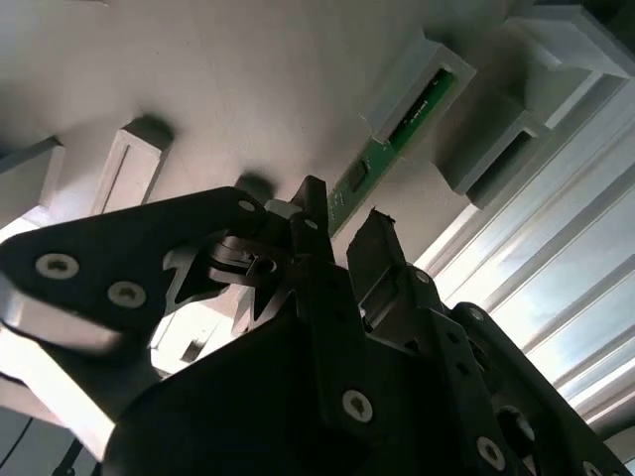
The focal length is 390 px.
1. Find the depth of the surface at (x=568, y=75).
0.14 m.
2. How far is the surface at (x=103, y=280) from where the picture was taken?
0.07 m.
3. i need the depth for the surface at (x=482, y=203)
0.14 m.
